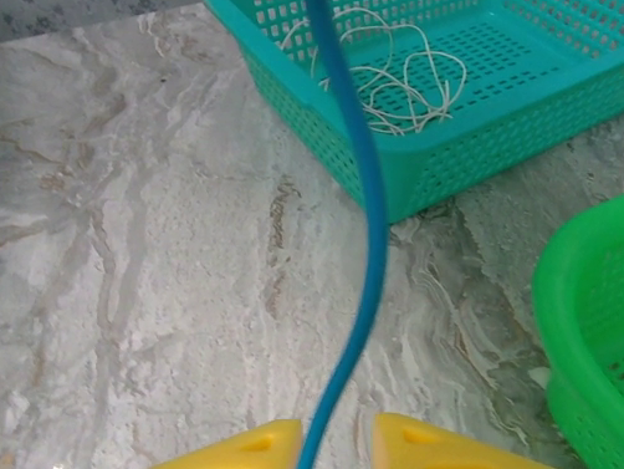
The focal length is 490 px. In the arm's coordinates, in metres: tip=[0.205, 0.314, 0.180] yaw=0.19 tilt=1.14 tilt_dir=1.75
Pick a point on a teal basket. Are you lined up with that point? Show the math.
Teal basket: pixel (517, 138)
Spot straight below the gripper: below the image
Error right in the image ≈ 0.128 m
Error up in the image ≈ 0.233 m
Image right, in the arm's axes = (cos(yaw), sin(yaw)) = (cos(0.19), sin(0.19)) = (0.982, 0.189)
Image up, in the arm's axes = (-sin(yaw), cos(yaw)) = (-0.189, 0.982)
Move = error right * image right + error up * image up = 0.128 * (0.982, 0.189) + 0.233 * (-0.189, 0.982) = (0.082, 0.253) m
Goal = tip + move = (0.205, 0.314) + (0.082, 0.253) = (0.287, 0.567) m
Distance to move = sqrt(0.082^2 + 0.253^2) = 0.266 m
Lined up (within 0.02 m)? 0.266 >= 0.02, so no
